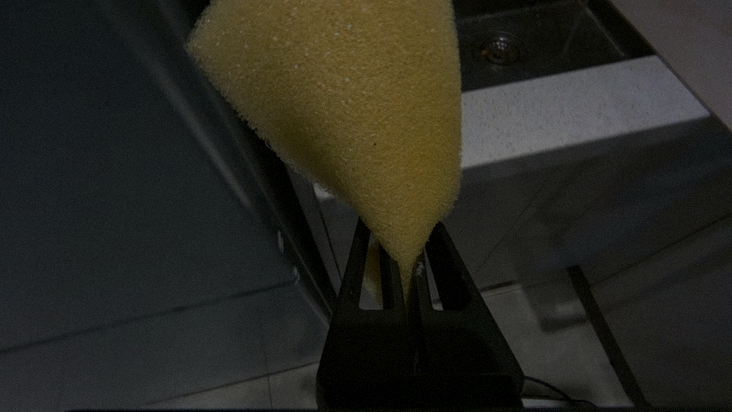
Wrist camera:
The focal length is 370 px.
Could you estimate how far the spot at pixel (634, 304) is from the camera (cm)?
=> 88.8
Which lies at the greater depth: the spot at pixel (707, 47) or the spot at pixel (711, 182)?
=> spot at pixel (711, 182)
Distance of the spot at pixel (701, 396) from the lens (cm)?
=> 78.3
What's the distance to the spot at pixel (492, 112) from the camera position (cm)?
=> 41.9
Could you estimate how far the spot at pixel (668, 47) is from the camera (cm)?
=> 46.9
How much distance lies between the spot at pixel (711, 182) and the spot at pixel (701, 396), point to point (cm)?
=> 49.3
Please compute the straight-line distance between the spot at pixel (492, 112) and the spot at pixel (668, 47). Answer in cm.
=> 26.6
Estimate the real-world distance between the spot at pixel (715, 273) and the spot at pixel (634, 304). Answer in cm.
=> 25.4
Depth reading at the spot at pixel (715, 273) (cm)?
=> 66.2
